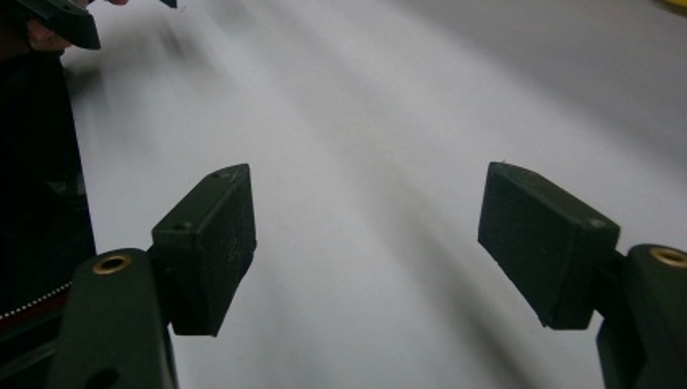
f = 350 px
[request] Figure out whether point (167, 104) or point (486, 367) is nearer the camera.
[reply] Point (486, 367)
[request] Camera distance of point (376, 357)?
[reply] 134mm
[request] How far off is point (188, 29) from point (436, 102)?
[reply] 254mm
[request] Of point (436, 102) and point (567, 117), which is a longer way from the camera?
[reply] Point (436, 102)
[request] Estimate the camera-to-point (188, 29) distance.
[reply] 320mm
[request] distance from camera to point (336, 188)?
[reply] 180mm
